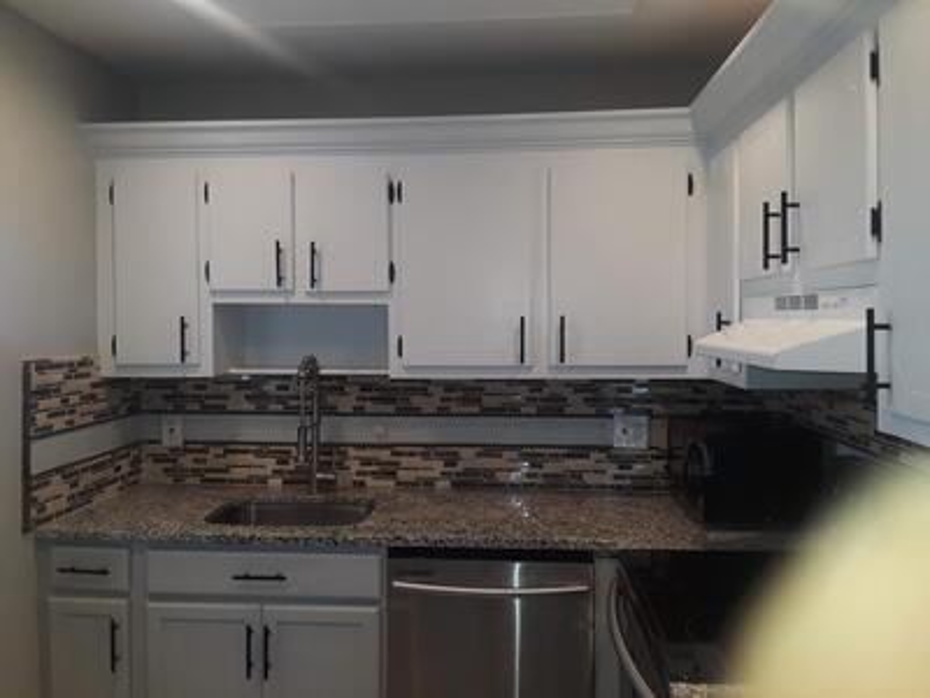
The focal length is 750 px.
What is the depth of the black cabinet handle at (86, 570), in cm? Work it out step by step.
Endpoints: (56, 569), (109, 572)
Actual size ≈ 15.8 cm
Size in pixels = √((109 - 56)² + (572 - 569)²) = 53 px
Distance = focal length · actual size / size in pixels = 750 · 15.8 / 53 = 223.6 cm
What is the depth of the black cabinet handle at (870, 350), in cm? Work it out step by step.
Endpoints: (873, 307), (872, 405)
Actual size ≈ 15.1 cm
Size in pixels = √((873 - 872)² + (405 - 307)²) = 98 px
Distance = focal length · actual size / size in pixels = 750 · 15.1 / 98 = 115.6 cm
